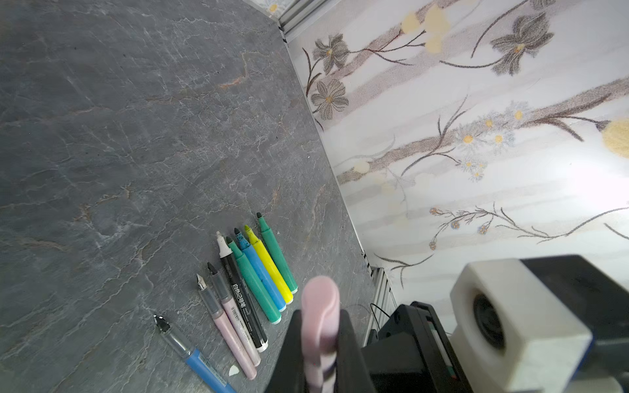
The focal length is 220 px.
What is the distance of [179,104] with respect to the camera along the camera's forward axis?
254 millimetres

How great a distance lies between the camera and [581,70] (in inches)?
16.73

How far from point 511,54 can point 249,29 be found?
1.740ft

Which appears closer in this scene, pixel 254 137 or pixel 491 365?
pixel 491 365

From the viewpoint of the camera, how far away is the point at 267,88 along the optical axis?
41.9 centimetres

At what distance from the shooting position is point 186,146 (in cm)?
24.7

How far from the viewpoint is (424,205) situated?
23.96 inches

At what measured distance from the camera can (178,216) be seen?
221mm

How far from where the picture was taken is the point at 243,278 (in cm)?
25.2

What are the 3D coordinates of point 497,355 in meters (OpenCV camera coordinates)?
(0.062, 0.053, 0.077)

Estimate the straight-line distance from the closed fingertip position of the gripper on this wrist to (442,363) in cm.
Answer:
8.2

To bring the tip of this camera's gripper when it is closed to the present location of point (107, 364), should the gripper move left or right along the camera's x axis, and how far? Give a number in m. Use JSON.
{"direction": "left", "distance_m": 0.151}

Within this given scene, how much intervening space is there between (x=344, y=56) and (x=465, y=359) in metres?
0.618

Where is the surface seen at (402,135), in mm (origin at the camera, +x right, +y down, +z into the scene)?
(212, -144, 576)

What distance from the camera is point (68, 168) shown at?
0.537 ft

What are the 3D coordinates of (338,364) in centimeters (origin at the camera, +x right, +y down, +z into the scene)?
(0.5, 4.9, 6.7)

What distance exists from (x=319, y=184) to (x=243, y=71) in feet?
0.814

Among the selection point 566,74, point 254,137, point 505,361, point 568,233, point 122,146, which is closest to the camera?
point 505,361

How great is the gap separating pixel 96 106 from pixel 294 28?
0.544 metres

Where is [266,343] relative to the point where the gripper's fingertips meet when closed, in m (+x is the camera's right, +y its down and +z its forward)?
(-0.063, 0.111, 0.161)

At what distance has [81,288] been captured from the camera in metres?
0.154

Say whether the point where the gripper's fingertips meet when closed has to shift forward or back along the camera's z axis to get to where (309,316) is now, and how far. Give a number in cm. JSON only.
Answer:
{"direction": "back", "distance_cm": 2.3}

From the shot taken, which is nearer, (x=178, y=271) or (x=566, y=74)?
(x=178, y=271)

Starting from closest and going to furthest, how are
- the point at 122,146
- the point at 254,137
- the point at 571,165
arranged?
1. the point at 122,146
2. the point at 254,137
3. the point at 571,165

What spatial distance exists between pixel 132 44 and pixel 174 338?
0.271 m

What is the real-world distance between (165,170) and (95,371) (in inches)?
6.08
